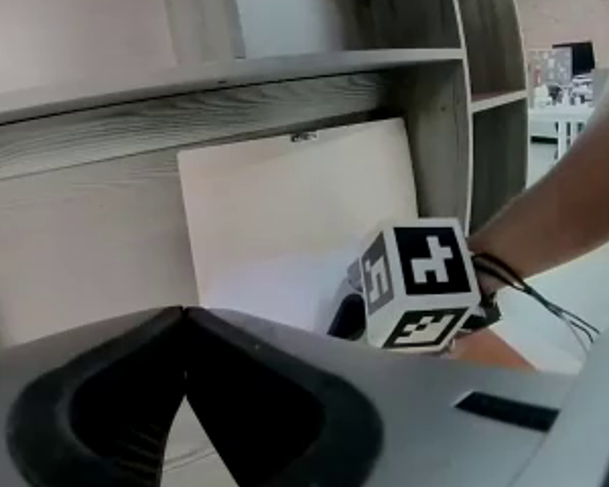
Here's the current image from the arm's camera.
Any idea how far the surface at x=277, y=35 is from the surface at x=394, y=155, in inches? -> 9.4 in.
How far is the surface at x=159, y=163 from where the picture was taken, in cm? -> 27.3 cm.
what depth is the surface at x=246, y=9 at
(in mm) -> 283 mm.
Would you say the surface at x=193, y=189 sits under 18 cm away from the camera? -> No.
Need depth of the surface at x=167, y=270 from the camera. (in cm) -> 30.9 cm.
